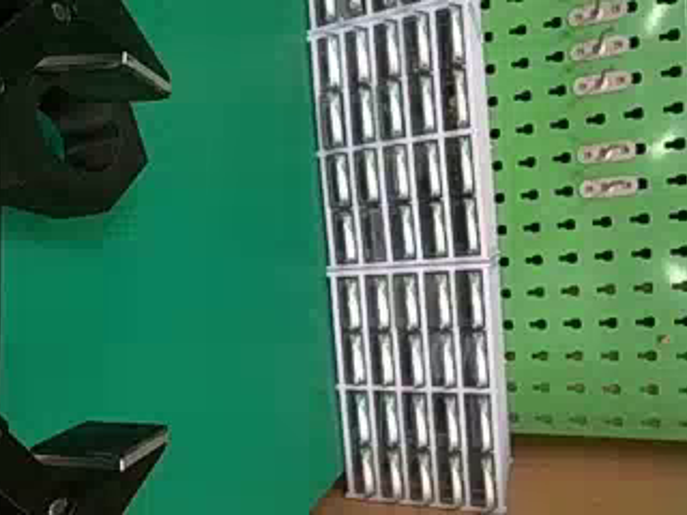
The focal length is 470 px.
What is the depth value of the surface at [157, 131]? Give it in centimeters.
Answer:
40.2 centimeters
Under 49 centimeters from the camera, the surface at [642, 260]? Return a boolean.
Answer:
False
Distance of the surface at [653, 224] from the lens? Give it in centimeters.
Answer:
61.4 centimeters
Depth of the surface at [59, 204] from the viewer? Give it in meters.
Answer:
0.285 meters
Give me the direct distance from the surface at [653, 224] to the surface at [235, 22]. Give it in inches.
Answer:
23.7 inches
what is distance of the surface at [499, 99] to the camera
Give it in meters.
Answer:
0.693 meters
